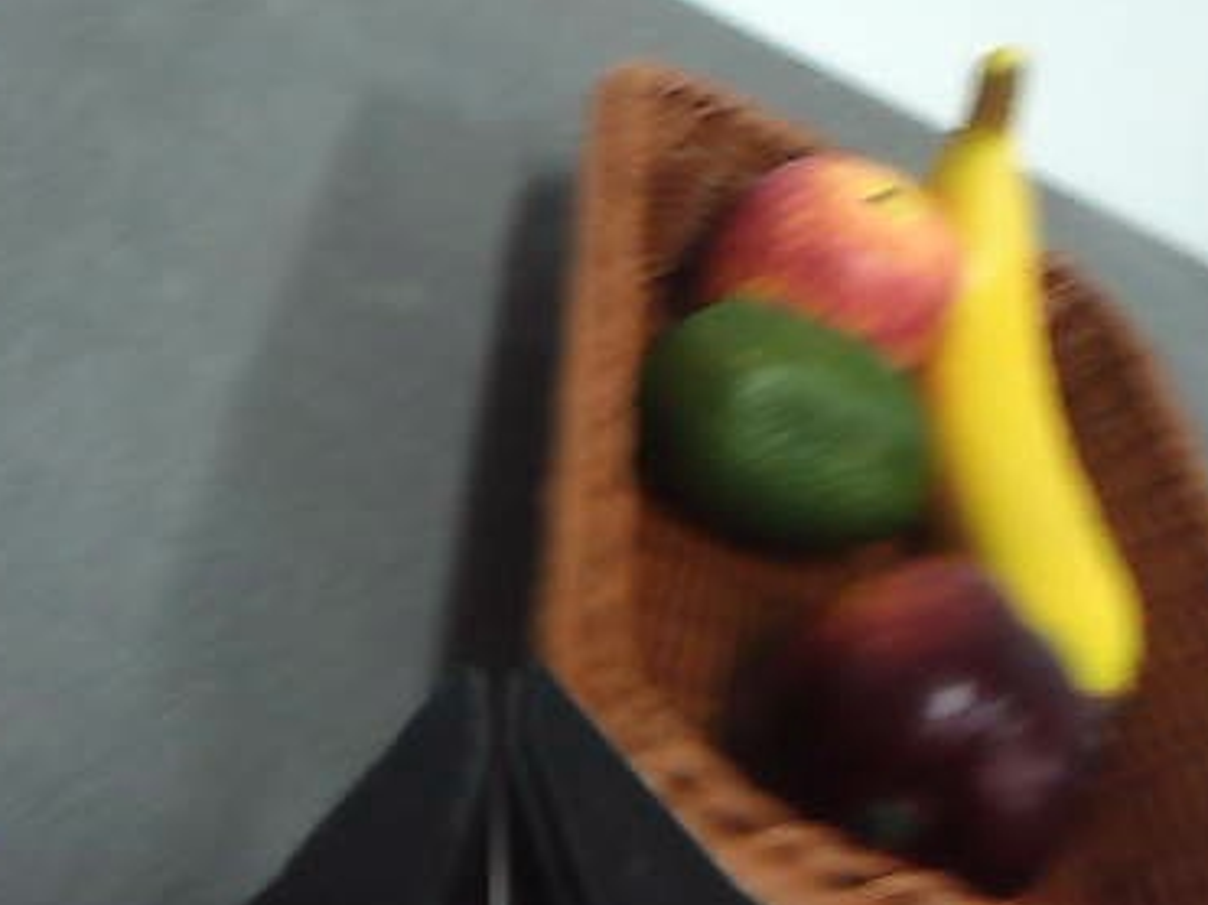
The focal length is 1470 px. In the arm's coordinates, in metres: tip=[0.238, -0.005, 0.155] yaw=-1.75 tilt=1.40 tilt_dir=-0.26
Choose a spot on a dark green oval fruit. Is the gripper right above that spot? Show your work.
Dark green oval fruit: pixel (786, 428)
Where the gripper would land: below the picture
Error right in the picture ≈ 0.104 m
Error up in the picture ≈ 0.197 m
Picture right, in the arm's axes = (cos(yaw), sin(yaw)) = (cos(-1.75), sin(-1.75)) = (-0.178, -0.984)
Picture up, in the arm's axes = (-sin(yaw), cos(yaw)) = (0.984, -0.178)
Move = error right × picture right + error up × picture up = 0.104 × (-0.178, -0.984) + 0.197 × (0.984, -0.178) = (0.175, -0.137) m
Goal = tip + move = (0.238, -0.005) + (0.175, -0.137) = (0.413, -0.142) m
Distance to move = √(0.175² + (-0.137)²) = 0.222 m
Lined up (within 0.02 m)? 0.222 ≥ 0.02, so no
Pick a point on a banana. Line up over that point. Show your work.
Banana: pixel (1014, 392)
Where the gripper would land: below the picture
Error right in the picture ≈ 0.181 m
Error up in the picture ≈ 0.251 m
Picture right, in the arm's axes = (cos(yaw), sin(yaw)) = (cos(-1.75), sin(-1.75)) = (-0.178, -0.984)
Picture up, in the arm's axes = (-sin(yaw), cos(yaw)) = (0.984, -0.178)
Move = error right × picture right + error up × picture up = 0.181 × (-0.178, -0.984) + 0.251 × (0.984, -0.178) = (0.215, -0.223) m
Goal = tip + move = (0.238, -0.005) + (0.215, -0.223) = (0.453, -0.228) m
Distance to move = √(0.215² + (-0.223)²) = 0.310 m
Already lined up (within 0.02 m)? 0.310 ≥ 0.02, so no
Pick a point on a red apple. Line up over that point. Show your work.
Red apple: pixel (835, 255)
Where the gripper would land: below the picture
Error right in the picture ≈ 0.118 m
Error up in the picture ≈ 0.258 m
Picture right, in the arm's axes = (cos(yaw), sin(yaw)) = (cos(-1.75), sin(-1.75)) = (-0.178, -0.984)
Picture up, in the arm's axes = (-sin(yaw), cos(yaw)) = (0.984, -0.178)
Move = error right × picture right + error up × picture up = 0.118 × (-0.178, -0.984) + 0.258 × (0.984, -0.178) = (0.233, -0.162) m
Goal = tip + move = (0.238, -0.005) + (0.233, -0.162) = (0.471, -0.167) m
Distance to move = √(0.233² + (-0.162)²) = 0.284 m
Already lined up (within 0.02 m)? 0.284 ≥ 0.02, so no
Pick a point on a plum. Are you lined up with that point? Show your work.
Plum: pixel (916, 714)
Where the gripper would land: below the picture
Error right in the picture ≈ 0.123 m
Error up in the picture ≈ 0.120 m
Picture right, in the arm's axes = (cos(yaw), sin(yaw)) = (cos(-1.75), sin(-1.75)) = (-0.178, -0.984)
Picture up, in the arm's axes = (-sin(yaw), cos(yaw)) = (0.984, -0.178)
Move = error right × picture right + error up × picture up = 0.123 × (-0.178, -0.984) + 0.120 × (0.984, -0.178) = (0.096, -0.142) m
Goal = tip + move = (0.238, -0.005) + (0.096, -0.142) = (0.334, -0.147) m
Distance to move = √(0.096² + (-0.142)²) = 0.171 m
Lined up (within 0.02 m)? 0.171 ≥ 0.02, so no
